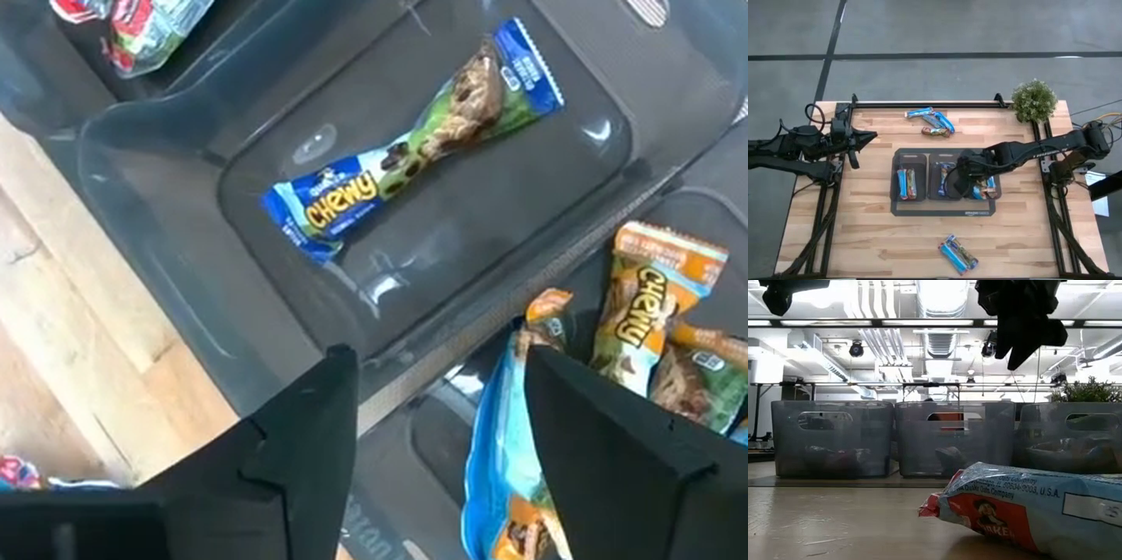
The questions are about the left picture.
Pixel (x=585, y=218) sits 236 mm from the camera.
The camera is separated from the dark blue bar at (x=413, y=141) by 221 mm.
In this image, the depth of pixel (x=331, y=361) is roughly 97 mm.
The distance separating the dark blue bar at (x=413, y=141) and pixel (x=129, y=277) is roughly 164 mm.
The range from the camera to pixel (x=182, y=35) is 261 mm.
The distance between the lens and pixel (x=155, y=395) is 285 mm.
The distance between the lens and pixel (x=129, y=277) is 288 mm.
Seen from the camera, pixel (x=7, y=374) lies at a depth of 302 mm.
